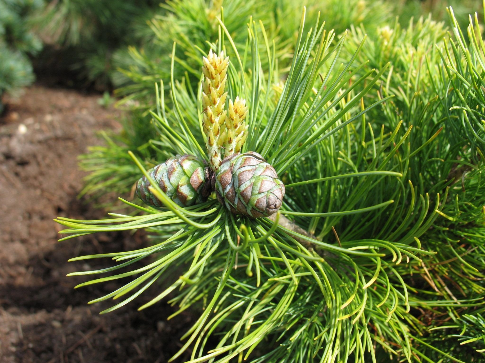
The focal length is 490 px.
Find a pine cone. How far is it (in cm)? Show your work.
Location: (177, 182)
Edges: (136, 188), (208, 176)
Size in the image = √((208 − 136)² + (188 − 176)²) = 73 px
True size ≈ 4.5 cm
Distance from the camera = focal length × true size / size in the image = 490 × 4.5 / 73 = 30.2 cm
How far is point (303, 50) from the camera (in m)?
0.295
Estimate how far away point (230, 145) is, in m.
0.307
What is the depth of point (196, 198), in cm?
31.4
